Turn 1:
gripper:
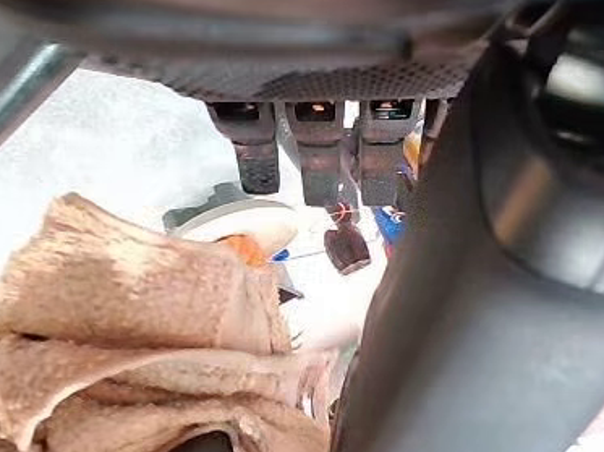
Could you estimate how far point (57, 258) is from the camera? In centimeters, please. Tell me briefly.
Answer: The z-distance from the camera to point (57, 258) is 13.7 cm.
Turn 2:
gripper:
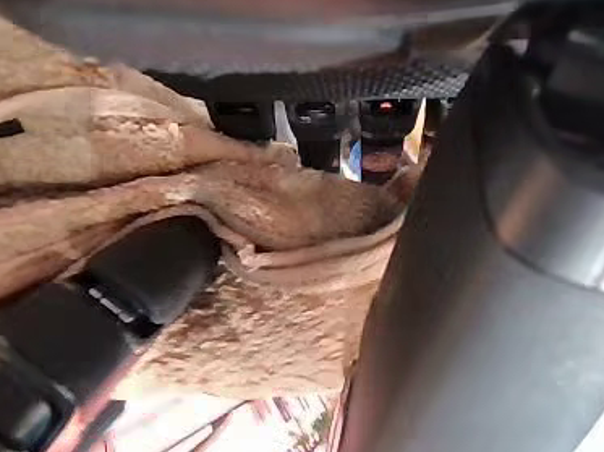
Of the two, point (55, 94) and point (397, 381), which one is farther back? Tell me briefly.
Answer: Of the two, point (55, 94) and point (397, 381), the farther is point (55, 94).
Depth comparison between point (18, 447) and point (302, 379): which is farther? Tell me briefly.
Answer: Measured from the camera, the farther of point (18, 447) and point (302, 379) is point (302, 379).
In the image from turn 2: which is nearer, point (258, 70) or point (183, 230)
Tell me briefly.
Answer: From the camera's viewpoint, the closer of point (258, 70) and point (183, 230) is point (258, 70).
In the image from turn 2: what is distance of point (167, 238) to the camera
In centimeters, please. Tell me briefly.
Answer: The camera sees point (167, 238) at a depth of 9.8 cm.
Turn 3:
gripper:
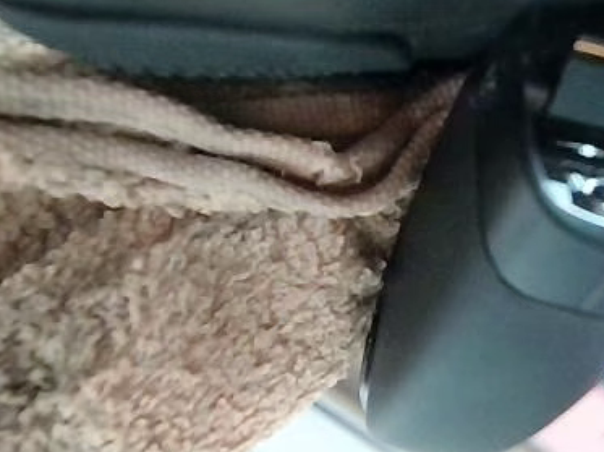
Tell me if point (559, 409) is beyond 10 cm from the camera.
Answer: no
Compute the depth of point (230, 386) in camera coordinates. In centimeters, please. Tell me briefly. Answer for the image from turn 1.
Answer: Point (230, 386) is at a depth of 14.3 cm.
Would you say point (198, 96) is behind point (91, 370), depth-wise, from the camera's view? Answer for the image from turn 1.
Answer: no
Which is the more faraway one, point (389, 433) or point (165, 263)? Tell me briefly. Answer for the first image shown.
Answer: Checking point (389, 433) against point (165, 263), the farther from the camera turns out to be point (165, 263).
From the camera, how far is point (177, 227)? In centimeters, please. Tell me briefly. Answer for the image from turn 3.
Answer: The distance between the lens and point (177, 227) is 8.6 cm.
